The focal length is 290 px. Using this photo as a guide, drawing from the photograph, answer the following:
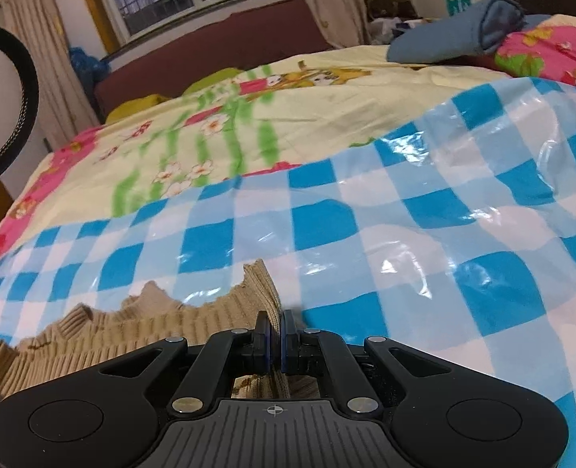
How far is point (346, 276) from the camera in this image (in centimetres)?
21.1

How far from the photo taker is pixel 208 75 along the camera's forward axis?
1.658 meters

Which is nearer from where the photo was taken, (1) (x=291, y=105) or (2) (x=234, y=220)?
(2) (x=234, y=220)

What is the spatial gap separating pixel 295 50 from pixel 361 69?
4.003ft

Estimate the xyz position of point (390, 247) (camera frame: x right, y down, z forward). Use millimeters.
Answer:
(77, 10, 215)

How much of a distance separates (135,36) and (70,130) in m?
0.856

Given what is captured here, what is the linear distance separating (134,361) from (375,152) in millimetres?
323

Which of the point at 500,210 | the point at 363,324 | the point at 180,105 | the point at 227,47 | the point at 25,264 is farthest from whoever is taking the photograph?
the point at 227,47

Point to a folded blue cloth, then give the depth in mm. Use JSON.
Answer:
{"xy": [459, 29], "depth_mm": 423}

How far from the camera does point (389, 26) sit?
1.284m

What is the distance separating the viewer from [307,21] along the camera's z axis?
4.832 ft

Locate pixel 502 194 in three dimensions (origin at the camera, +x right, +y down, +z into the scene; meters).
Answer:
(0.204, -0.039, 0.230)

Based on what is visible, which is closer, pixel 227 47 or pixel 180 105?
pixel 180 105

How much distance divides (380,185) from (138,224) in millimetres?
292

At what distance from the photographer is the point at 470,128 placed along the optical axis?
26.7 centimetres

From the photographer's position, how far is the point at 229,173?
0.386 m

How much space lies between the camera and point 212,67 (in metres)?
1.639

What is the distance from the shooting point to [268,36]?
153.7 cm
